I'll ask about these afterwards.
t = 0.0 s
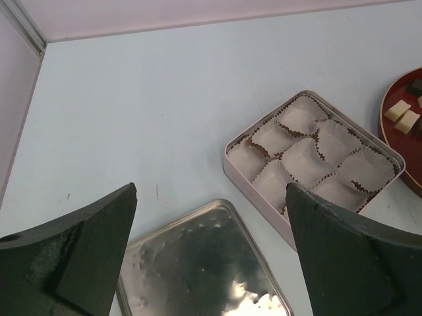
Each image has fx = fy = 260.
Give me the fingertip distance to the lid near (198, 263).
8.7 inches

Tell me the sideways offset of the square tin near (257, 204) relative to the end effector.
2.5 inches to the right

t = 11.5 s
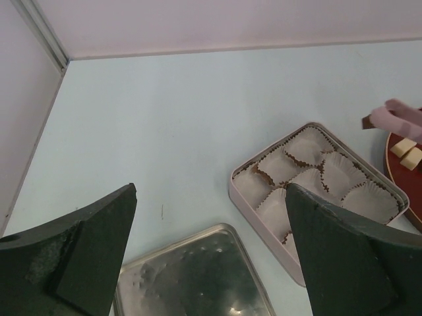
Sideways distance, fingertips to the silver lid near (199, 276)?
0.7 inches to the left

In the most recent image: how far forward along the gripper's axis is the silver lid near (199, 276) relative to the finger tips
0.6 inches

